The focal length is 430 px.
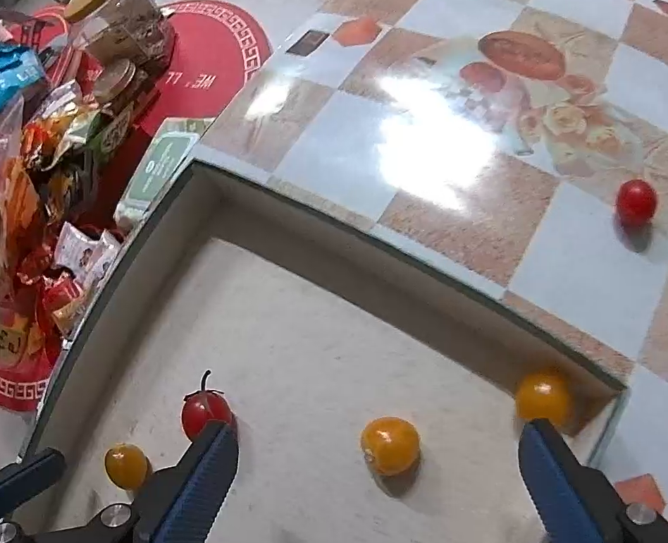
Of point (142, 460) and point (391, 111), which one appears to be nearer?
point (142, 460)

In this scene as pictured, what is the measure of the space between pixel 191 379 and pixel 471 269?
0.14 metres

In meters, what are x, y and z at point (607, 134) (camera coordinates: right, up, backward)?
(0.139, 0.075, -0.185)

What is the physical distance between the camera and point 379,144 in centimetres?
21.6

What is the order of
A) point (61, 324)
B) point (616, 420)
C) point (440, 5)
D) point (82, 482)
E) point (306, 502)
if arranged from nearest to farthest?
point (616, 420)
point (306, 502)
point (82, 482)
point (440, 5)
point (61, 324)

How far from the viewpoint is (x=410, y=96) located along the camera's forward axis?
0.730 feet

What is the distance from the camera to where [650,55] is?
0.20 meters

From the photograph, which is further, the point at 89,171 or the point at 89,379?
the point at 89,171

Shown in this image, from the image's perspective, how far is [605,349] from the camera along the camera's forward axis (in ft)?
0.50

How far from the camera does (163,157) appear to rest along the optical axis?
448 millimetres

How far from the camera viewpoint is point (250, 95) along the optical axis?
0.836 feet

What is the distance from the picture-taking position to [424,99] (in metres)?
0.22

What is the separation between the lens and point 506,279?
0.577 ft

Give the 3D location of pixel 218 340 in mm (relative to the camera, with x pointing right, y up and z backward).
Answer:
(-54, -32, -197)

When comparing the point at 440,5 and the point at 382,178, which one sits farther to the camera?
the point at 440,5

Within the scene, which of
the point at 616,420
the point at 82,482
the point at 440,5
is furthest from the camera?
the point at 440,5

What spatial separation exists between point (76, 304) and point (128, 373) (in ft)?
0.93

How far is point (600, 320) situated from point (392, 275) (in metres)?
0.09

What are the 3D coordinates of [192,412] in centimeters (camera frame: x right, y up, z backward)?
(-5.9, -5.6, -16.6)

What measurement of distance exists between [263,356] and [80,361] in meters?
0.10

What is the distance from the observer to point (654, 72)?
190mm

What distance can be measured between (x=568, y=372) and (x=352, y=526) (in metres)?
0.10

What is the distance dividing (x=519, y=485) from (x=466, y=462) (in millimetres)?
24
